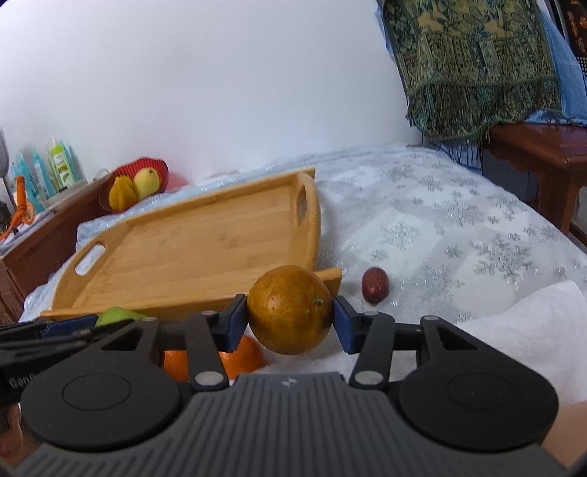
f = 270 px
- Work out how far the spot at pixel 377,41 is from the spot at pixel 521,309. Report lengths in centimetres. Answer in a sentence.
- The vector from the spot at pixel 377,41 to the spot at pixel 521,309 has a length of 75.3 centimetres.
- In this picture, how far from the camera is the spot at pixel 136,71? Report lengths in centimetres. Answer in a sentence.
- The camera sees the spot at pixel 136,71 at a depth of 63.3 centimetres.
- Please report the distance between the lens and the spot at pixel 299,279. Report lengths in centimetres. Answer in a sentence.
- The range from the camera to the spot at pixel 299,279 is 12.9 centimetres.
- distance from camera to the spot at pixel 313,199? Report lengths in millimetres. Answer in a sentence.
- The estimated depth of the spot at pixel 313,199 from the camera is 271 millimetres.
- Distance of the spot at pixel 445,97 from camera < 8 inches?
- No
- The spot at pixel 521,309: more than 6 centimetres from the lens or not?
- Yes
